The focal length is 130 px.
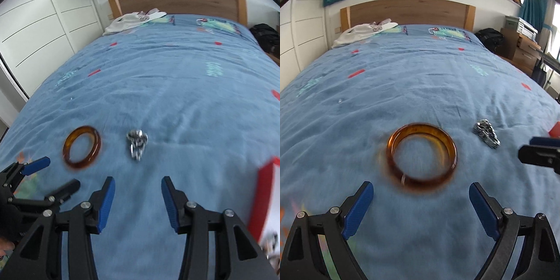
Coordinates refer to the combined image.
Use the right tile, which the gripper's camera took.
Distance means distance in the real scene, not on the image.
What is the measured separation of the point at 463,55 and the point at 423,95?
401 mm

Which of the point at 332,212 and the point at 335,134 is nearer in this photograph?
the point at 332,212

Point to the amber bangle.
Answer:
[421, 155]

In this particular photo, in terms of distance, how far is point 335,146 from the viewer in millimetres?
140

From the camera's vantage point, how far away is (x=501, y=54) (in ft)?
4.117

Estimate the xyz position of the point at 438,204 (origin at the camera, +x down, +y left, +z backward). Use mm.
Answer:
(60, -17, -112)

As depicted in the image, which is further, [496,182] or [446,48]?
[446,48]

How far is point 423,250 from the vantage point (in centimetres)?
8.4

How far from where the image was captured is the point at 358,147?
14.2cm

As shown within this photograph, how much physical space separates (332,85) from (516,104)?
0.421 metres

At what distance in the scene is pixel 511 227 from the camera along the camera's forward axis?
1.88 inches

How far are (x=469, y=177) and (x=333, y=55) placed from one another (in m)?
0.846

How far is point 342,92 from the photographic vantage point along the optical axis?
22.0 cm

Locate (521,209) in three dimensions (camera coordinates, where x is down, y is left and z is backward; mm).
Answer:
(77, -116, -101)

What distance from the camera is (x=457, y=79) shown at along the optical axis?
0.261m

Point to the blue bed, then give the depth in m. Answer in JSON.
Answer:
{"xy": [397, 86], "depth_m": 0.225}

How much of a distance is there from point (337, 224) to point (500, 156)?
177 mm

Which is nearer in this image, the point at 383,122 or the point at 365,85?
the point at 383,122

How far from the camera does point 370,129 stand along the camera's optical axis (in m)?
0.156
